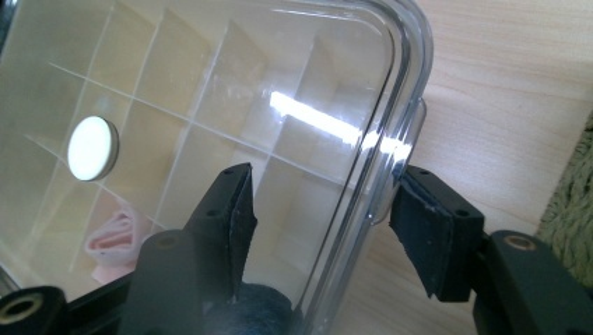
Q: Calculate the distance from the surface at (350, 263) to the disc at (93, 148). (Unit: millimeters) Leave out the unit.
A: 143
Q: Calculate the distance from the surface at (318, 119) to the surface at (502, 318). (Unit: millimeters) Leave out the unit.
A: 137
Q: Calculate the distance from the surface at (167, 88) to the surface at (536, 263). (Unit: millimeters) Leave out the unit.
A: 220
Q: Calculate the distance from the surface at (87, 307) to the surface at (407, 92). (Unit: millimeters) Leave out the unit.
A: 103
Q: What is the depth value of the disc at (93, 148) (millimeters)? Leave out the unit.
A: 159
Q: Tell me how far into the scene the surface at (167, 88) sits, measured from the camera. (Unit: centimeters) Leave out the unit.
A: 21.4
